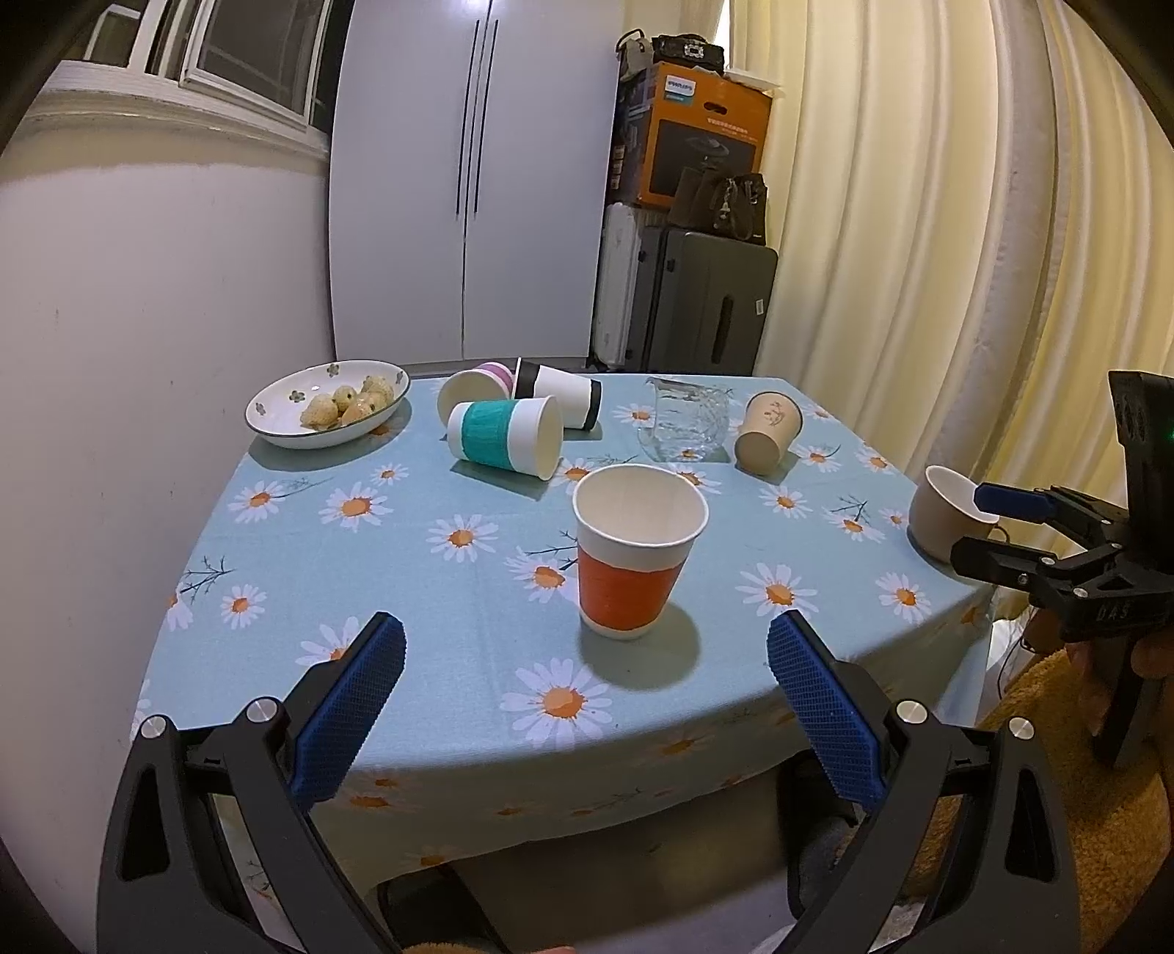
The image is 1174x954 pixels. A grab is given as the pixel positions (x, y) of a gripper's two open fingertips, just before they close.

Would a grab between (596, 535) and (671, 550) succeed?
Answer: No

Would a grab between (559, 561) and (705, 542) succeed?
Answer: Yes

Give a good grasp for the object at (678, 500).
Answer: [[558, 525], [708, 558]]

